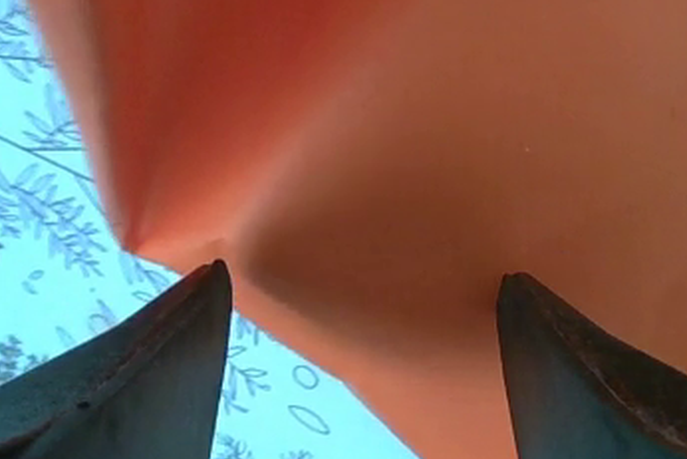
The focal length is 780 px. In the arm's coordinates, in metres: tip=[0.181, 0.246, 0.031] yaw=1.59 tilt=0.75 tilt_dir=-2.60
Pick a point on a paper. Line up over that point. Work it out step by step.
Paper: at (566, 12)
Spot straight below the gripper: (400, 260)
Gap right in the image ≈ 0.032 m
Gap up in the image ≈ 0.051 m
Image right, in the arm's axes = (cos(yaw), sin(yaw)) = (cos(1.59), sin(1.59)) = (-0.019, 1.000)
Image up, in the arm's axes = (-sin(yaw), cos(yaw)) = (-1.000, -0.019)
Move = gap right * image right + gap up * image up = 0.032 * (-0.019, 1.000) + 0.051 * (-1.000, -0.019) = (-0.052, 0.031) m
Target = tip + move = (0.181, 0.246) + (-0.052, 0.031) = (0.129, 0.277) m
Distance to move = sqrt((-0.052)^2 + 0.031^2) = 0.061 m
Already lined up (within 0.02 m)? 0.061 >= 0.02, so no
